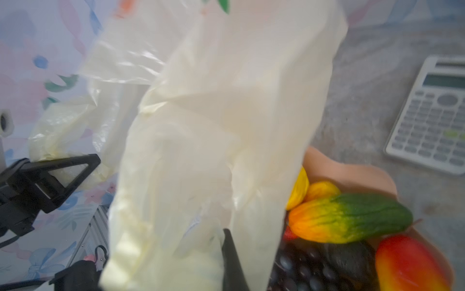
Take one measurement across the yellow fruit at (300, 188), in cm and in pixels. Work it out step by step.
Real size ≈ 5.0 cm
Opposite edges: (293, 208), (306, 174)
Size in pixels = √((306 − 293)² + (208 − 174)²) = 36 px
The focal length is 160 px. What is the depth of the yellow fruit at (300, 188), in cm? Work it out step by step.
Depth = focal length × real size / size in pixels = 160 × 5.0 / 36 = 22.2 cm
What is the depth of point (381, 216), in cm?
18.3
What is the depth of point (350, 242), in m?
0.202
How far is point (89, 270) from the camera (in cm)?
36.5
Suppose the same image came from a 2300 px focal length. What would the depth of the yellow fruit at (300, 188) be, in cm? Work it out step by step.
Depth = focal length × real size / size in pixels = 2300 × 5.0 / 36 = 319.4 cm
